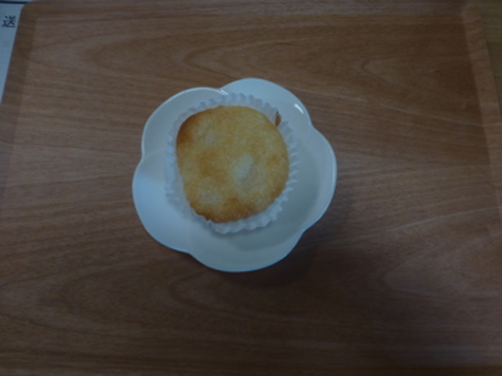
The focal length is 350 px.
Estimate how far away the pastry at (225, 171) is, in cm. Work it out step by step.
Endpoints: (232, 106), (232, 220)
True size ≈ 7.3 cm
Apparent size = 220 − 106 = 114 px
Distance from the camera = focal length × true size / apparent size = 350 × 7.3 / 114 = 22.4 cm
